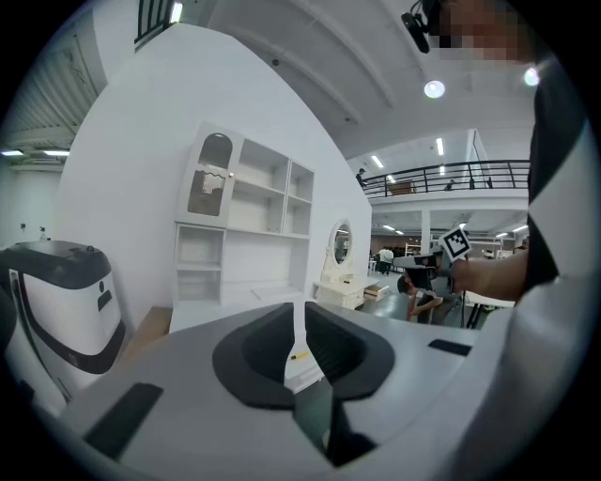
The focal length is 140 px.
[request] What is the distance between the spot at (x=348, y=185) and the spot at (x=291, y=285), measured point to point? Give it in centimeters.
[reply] 172.4 cm
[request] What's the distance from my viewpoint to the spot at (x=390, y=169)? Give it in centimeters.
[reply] 431.4 cm
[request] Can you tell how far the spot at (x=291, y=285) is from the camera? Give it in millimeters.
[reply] 1377 mm
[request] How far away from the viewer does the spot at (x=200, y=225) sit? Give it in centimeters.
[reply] 70.4 cm
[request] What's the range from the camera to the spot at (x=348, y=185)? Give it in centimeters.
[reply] 209.6 cm
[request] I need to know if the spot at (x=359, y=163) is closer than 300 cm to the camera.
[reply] nope
